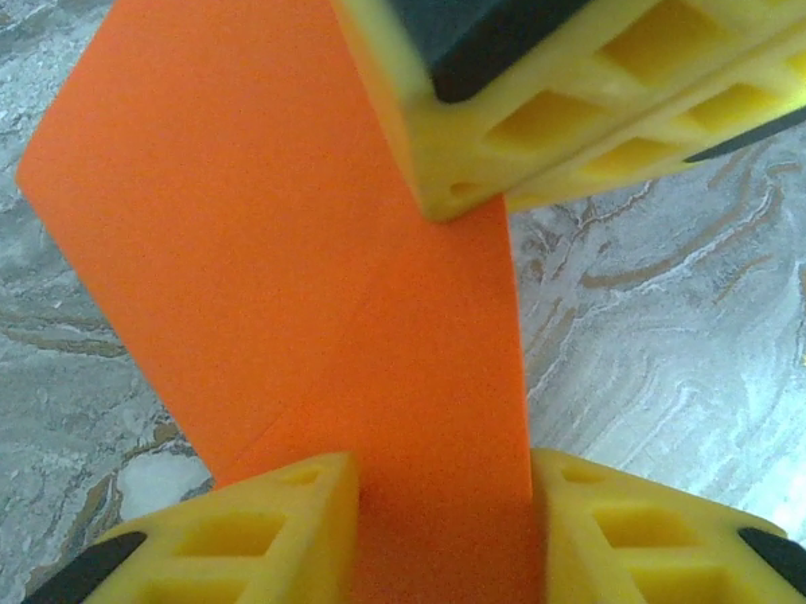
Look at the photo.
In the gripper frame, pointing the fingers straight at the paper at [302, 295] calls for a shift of 2.6 cm left and 2.5 cm up.
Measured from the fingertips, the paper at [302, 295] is 4.2 cm away.
